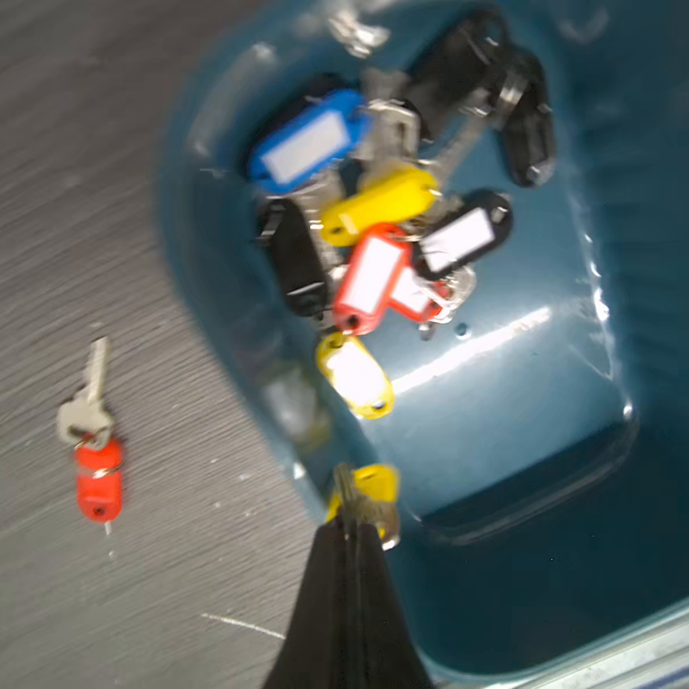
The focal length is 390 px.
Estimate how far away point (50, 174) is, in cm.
15.4
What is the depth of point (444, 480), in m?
0.208
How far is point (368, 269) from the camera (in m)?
0.157
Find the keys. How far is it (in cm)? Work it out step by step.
Position in the image: (374, 205)
Edge pixels: (324, 236), (433, 178)
Size in pixels = sqrt((433 - 324)**2 + (236 - 178)**2) = 123 px
Real size ~ 4.7 cm
Depth = focal length * real size / size in pixels = 390 * 4.7 / 123 = 14.9 cm
